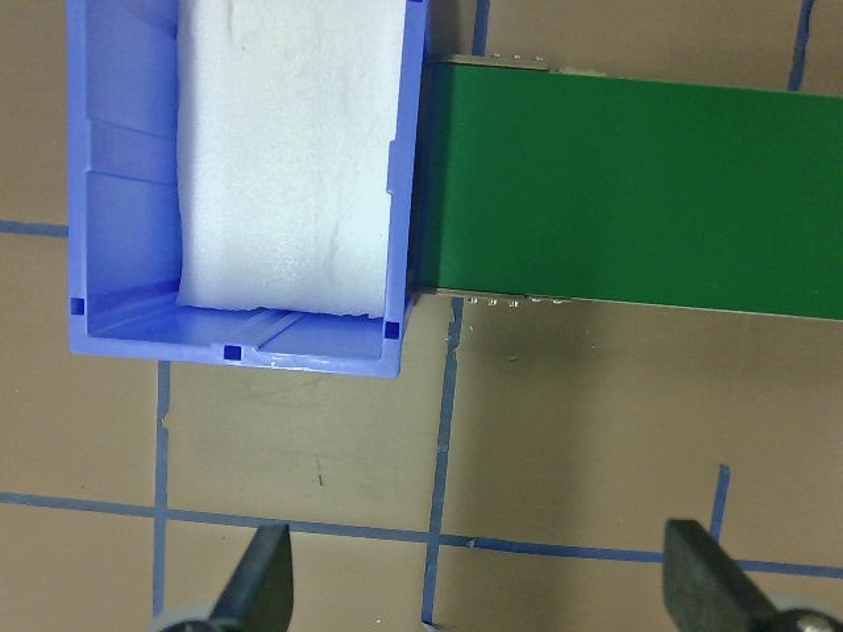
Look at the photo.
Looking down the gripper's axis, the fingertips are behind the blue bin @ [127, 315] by 25.2 centimeters.
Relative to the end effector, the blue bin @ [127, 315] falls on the left.
